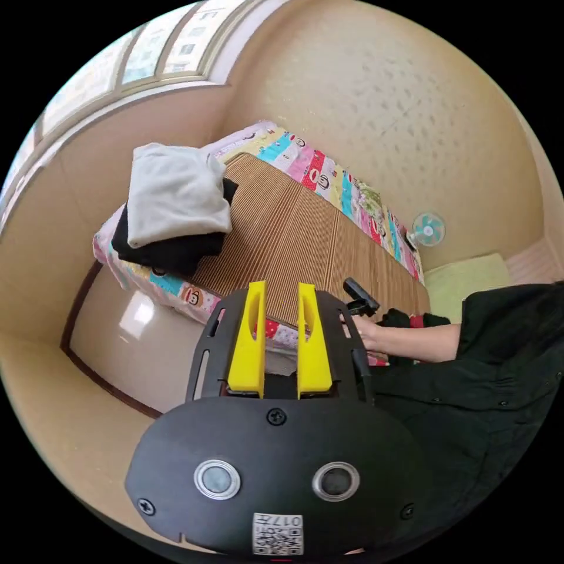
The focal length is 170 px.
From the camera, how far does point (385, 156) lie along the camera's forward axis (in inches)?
41.49

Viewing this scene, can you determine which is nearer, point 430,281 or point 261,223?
point 261,223

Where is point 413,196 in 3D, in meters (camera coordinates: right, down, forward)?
(1.326, -0.943, 1.243)

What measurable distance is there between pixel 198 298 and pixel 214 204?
0.277 m

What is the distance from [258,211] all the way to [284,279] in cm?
32.9

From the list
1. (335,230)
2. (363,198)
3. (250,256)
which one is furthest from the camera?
(363,198)

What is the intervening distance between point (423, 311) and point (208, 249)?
5.546 ft

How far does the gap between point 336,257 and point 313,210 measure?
0.296 meters

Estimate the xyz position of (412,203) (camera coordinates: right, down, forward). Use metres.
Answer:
(1.352, -0.895, 1.312)

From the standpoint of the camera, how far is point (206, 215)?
349 mm

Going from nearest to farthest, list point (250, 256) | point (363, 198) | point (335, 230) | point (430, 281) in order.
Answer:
point (250, 256)
point (335, 230)
point (363, 198)
point (430, 281)

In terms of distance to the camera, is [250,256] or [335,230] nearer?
[250,256]

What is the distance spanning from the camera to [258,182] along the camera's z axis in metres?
0.734

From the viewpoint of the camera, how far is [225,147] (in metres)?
0.703

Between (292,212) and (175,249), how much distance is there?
585mm

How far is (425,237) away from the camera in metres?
1.308

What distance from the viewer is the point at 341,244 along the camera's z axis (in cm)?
86.4

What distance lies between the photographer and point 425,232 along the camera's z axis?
127.6 centimetres

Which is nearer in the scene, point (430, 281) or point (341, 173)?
point (341, 173)

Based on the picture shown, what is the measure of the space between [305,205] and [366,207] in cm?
73.5

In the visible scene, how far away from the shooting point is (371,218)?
3.962 ft

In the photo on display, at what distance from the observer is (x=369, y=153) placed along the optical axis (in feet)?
3.588

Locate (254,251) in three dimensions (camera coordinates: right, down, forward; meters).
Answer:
(-0.115, -0.136, 0.606)
